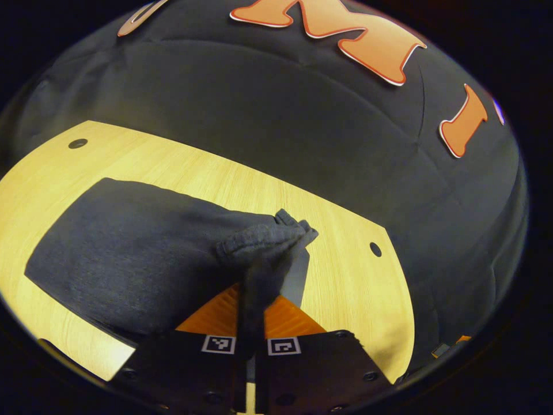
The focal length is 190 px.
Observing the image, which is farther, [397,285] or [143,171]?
[397,285]

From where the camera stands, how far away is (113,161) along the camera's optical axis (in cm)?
29.5

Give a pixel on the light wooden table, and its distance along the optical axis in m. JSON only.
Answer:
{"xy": [345, 288], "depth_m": 0.335}

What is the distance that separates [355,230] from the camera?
1.764 ft

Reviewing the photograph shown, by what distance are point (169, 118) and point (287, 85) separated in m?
0.330

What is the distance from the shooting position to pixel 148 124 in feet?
1.336

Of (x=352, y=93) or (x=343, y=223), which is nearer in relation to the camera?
(x=352, y=93)

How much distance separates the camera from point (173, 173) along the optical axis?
363 millimetres

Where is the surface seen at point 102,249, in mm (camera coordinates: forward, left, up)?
(135, 196, -54)

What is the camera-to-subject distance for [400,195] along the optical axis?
0.468 m

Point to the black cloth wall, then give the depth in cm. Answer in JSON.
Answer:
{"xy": [259, 104], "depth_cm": 35.5}

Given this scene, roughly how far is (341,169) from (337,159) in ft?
0.118

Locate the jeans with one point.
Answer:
[268,239]

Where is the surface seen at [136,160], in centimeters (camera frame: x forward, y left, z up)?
(33.5, 33.1, 13.3)

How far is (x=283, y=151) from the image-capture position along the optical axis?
46.4 cm

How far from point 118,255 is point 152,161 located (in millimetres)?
318

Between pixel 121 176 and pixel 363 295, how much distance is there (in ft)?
1.987

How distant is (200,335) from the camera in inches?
2.60

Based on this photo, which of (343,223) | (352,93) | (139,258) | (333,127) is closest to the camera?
(139,258)

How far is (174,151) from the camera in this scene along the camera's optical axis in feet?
1.427
